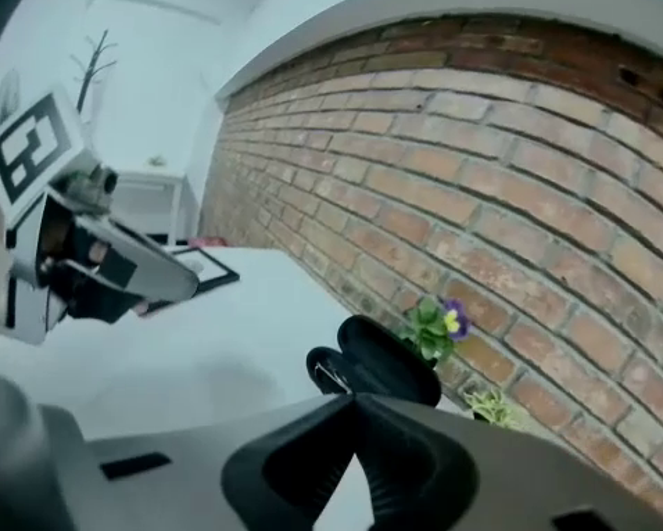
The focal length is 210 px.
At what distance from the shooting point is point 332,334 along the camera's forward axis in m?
0.357

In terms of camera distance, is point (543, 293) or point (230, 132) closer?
point (543, 293)

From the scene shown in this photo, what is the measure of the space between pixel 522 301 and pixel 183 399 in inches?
17.13

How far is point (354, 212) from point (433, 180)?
0.591 ft

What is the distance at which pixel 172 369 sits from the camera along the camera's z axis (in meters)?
0.197

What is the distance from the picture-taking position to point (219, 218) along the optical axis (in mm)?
1261

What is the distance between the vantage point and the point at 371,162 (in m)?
0.426

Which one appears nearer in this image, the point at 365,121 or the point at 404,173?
the point at 404,173

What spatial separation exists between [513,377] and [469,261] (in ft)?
0.626

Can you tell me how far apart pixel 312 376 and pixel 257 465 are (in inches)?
9.11

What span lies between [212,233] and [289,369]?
1425 millimetres

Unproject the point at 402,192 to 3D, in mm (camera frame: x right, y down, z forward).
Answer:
(130, -139, 369)

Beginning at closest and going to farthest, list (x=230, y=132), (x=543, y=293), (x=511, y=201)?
(x=543, y=293), (x=511, y=201), (x=230, y=132)

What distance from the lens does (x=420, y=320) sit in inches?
10.12

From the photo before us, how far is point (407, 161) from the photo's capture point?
36.4 cm

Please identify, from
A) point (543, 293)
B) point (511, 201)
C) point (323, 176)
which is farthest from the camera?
point (323, 176)

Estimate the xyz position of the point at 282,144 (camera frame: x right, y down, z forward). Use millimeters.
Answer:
(-182, -439, 715)

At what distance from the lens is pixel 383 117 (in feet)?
1.327

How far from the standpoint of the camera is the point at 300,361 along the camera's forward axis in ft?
0.914

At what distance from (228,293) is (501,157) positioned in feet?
1.665

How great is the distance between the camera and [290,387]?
0.232 m

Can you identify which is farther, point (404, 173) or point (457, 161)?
point (404, 173)

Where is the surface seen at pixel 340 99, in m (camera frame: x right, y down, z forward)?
(0.016, -0.461, 0.507)
